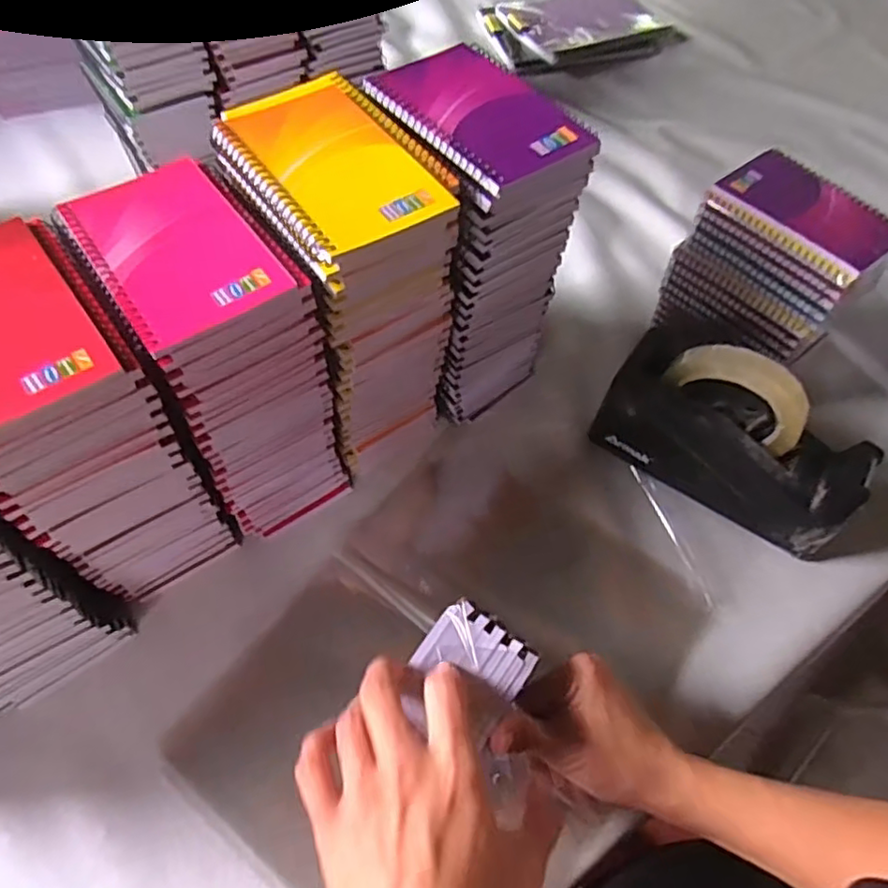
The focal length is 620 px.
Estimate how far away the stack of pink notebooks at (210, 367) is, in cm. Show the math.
Endpoints: (136, 178), (328, 501)
Real span ≈ 26.2 cm
Span in pixels = sqrt((328 - 136)^2 + (501 - 178)^2) = 376 px
Distance from the camera = focal length * real span / span in pixels = 620 * 26.2 / 376 = 43.2 cm
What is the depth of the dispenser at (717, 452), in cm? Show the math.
Endpoints: (623, 364), (861, 506)
Real span ≈ 22.1 cm
Span in pixels = sqrt((861 - 623)^2 + (506 - 364)^2) = 277 px
Distance from the camera = focal length * real span / span in pixels = 620 * 22.1 / 277 = 49.5 cm
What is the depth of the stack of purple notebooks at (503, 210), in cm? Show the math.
Endpoints: (451, 46), (530, 375)
Real span ≈ 26.1 cm
Span in pixels = sqrt((530 - 451)^2 + (375 - 46)^2) = 338 px
Distance from the camera = focal length * real span / span in pixels = 620 * 26.1 / 338 = 47.9 cm
